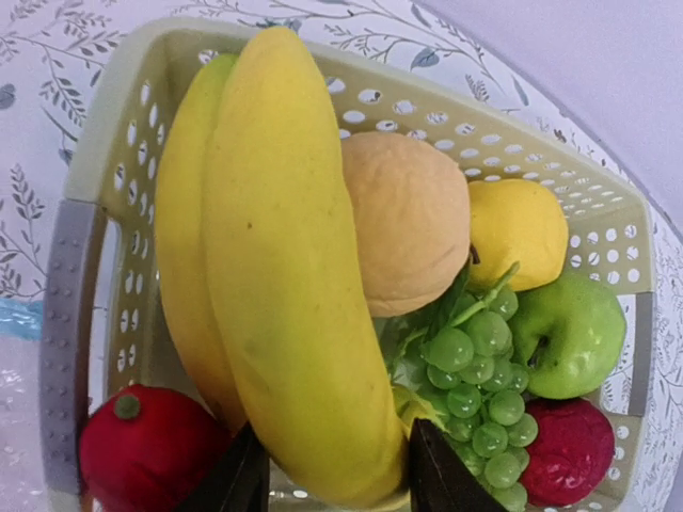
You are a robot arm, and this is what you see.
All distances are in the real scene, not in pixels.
Operator: What's the distance between pixel <644, 303> and pixel <523, 45>?
Robot: 238 mm
Operator: Which sits in front relative to the camera, pixel <606, 45> or pixel <471, 476>?
Robot: pixel <471, 476>
Operator: depth of pixel <523, 45>
Robot: 263 mm
Operator: How far does pixel <271, 415> lie from the point of view of this shot?
Robot: 69 mm
Operator: Depth to pixel <650, 274>, please.
Robot: 171 mm
Operator: From pixel <606, 45>, how far is pixel <632, 272>?
Robot: 201 mm
Operator: how far away is pixel <644, 303> from the camera in this shot
Robot: 172 mm
